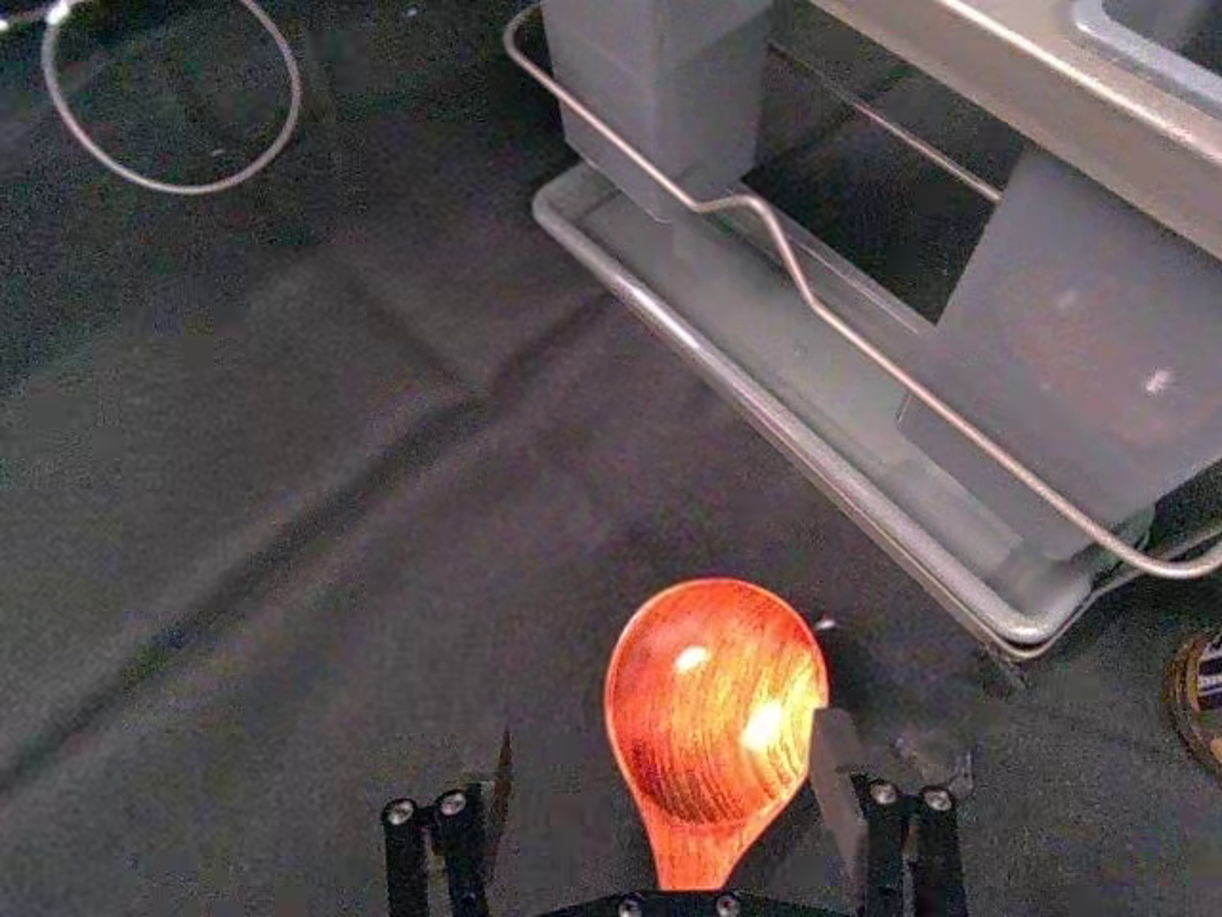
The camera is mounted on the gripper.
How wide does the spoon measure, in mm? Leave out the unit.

60

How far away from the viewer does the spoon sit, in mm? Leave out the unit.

210

